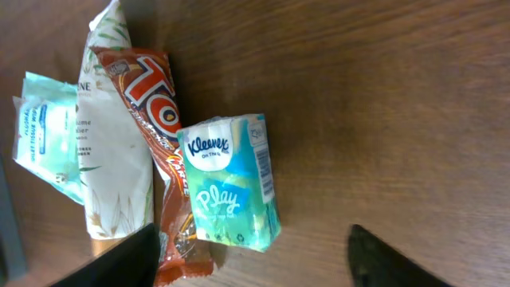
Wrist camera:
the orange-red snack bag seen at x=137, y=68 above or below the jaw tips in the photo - Above
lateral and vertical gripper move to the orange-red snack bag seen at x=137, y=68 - Left: 0.077 m, then up: 0.045 m
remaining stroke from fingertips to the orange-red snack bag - 0.103 m
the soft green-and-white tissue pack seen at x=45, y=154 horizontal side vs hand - Left
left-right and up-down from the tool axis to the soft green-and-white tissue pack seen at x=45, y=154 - Left: 0.202 m, then down: 0.042 m
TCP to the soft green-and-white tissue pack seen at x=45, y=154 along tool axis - 0.147 m
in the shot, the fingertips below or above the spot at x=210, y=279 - Above
